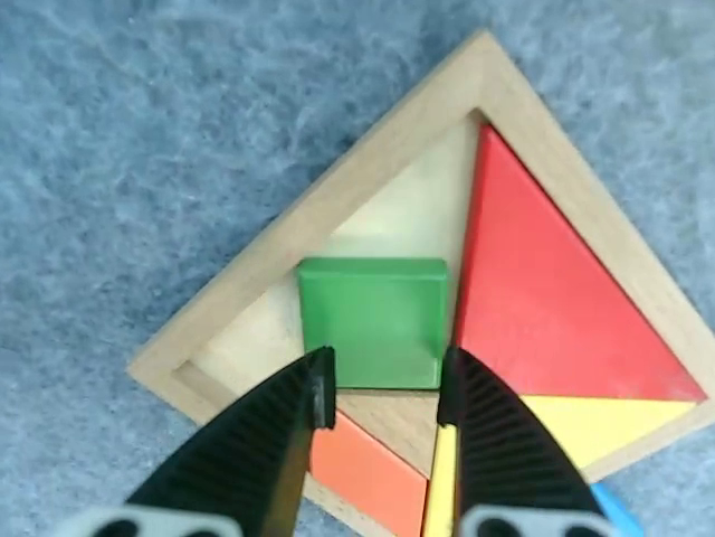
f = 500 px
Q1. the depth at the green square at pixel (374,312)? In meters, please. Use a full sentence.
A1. The camera's distance to the green square at pixel (374,312) comes out to 0.121 m.

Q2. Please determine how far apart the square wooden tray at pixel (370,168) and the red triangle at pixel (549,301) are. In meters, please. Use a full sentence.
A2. The square wooden tray at pixel (370,168) and the red triangle at pixel (549,301) are 0.053 m apart.

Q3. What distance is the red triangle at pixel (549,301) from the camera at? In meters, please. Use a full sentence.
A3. Seen from the camera, the red triangle at pixel (549,301) lies at a depth of 0.120 m.

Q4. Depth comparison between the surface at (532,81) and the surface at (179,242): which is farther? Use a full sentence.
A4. Seen from the camera, of the surface at (532,81) and the surface at (179,242) the further one is the surface at (179,242).

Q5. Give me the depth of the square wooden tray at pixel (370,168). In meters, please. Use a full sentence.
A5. The square wooden tray at pixel (370,168) has a depth from the camera of 0.107 m.

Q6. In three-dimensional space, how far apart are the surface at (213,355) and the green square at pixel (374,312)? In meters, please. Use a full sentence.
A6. Between the surface at (213,355) and the green square at pixel (374,312), the distance is 0.049 m.

